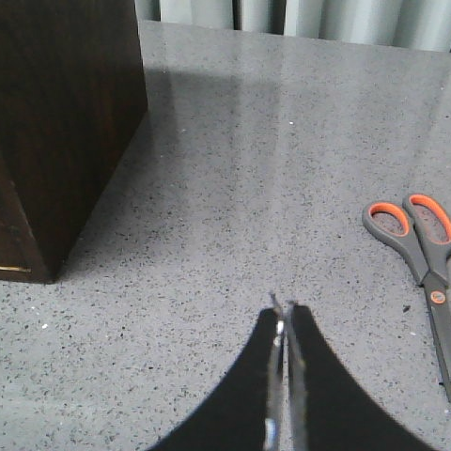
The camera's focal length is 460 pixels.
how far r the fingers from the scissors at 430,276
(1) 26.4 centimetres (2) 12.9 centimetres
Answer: 1
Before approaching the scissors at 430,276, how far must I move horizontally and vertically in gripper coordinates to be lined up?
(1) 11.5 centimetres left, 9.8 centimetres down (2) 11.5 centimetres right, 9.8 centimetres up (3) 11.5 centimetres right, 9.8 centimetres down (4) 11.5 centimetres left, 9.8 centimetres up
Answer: 3
